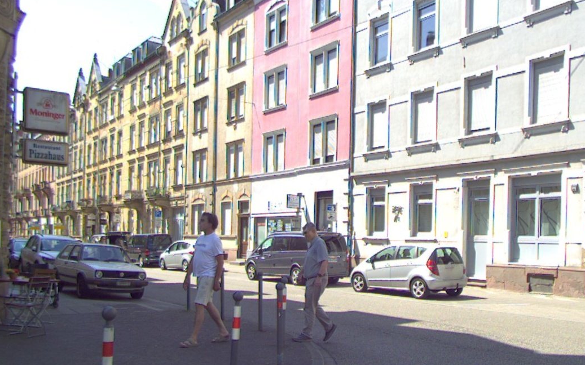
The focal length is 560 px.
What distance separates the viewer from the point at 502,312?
1183 centimetres

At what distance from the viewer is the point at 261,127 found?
3204 cm

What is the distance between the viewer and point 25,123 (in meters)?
10.6

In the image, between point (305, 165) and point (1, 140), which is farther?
point (305, 165)

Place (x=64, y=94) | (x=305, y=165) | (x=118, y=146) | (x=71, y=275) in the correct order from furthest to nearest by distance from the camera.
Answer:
(x=118, y=146), (x=305, y=165), (x=71, y=275), (x=64, y=94)

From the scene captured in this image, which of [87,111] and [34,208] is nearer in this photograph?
[87,111]

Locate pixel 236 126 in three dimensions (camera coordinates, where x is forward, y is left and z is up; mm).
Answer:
(34360, 3353, 3230)

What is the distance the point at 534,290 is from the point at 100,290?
1291 centimetres

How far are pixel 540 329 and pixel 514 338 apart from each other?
135 centimetres

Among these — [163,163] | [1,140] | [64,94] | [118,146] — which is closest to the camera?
[1,140]

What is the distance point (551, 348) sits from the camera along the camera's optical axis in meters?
7.51

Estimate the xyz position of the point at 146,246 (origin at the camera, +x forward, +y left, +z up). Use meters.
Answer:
(32.69, 8.51, -3.63)

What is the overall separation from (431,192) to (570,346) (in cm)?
1379

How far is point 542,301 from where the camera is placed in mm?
14120

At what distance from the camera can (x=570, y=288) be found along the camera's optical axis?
647 inches

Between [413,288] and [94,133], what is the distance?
1963 inches

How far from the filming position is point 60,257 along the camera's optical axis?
52.1 ft

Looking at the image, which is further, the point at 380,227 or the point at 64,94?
the point at 380,227

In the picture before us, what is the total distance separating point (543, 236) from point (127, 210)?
1564 inches

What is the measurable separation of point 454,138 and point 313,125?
29.3 feet

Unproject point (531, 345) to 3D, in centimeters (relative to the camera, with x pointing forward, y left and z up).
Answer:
(780, -349, -229)

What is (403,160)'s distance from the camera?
74.5ft

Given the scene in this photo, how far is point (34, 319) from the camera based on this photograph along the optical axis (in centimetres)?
905
